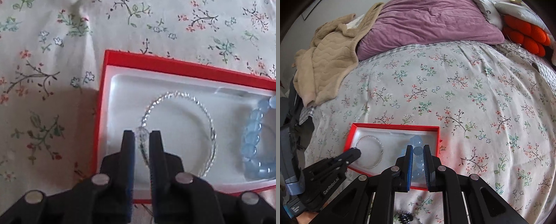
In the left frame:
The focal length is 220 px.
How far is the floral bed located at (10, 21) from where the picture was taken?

Looks like 18.4 cm.

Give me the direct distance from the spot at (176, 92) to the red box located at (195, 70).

roughly 2.2 cm

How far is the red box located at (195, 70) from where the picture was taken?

Close to 15.2 cm.

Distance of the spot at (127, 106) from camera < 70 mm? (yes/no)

no

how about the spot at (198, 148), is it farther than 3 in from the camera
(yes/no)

yes

